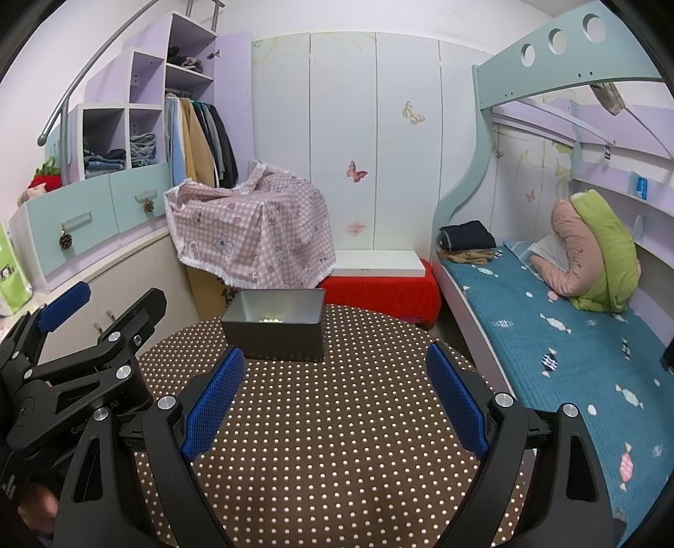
[request] For my depth test, please say which of the spot at pixel (351,81) and the spot at pixel (376,447) is the farther object.
[reply] The more distant is the spot at pixel (351,81).
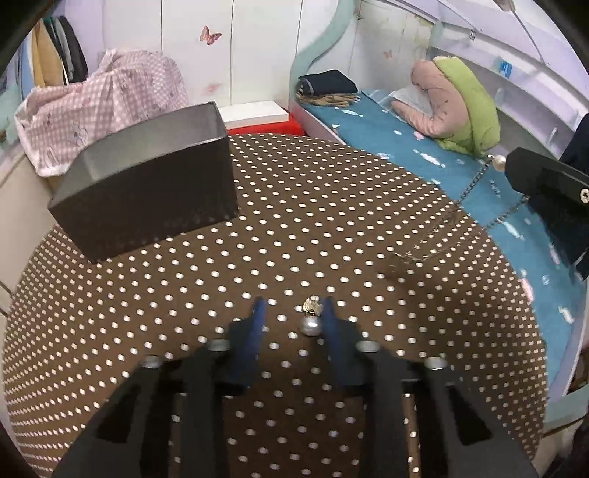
[request] For my depth test, please say which of the spot at pixel (129,271) and the spot at pixel (403,108) is the farther object.
[reply] The more distant is the spot at pixel (403,108).
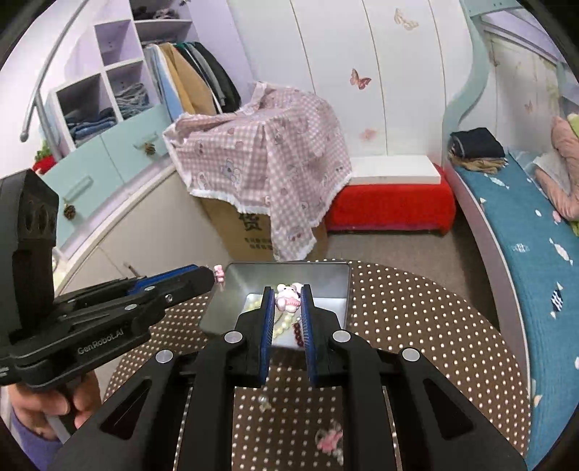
[request] For my depth test, please say which of the spot at pixel (328,73) and the spot at pixel (125,344) is the farther object.
[reply] The more distant is the spot at pixel (328,73).
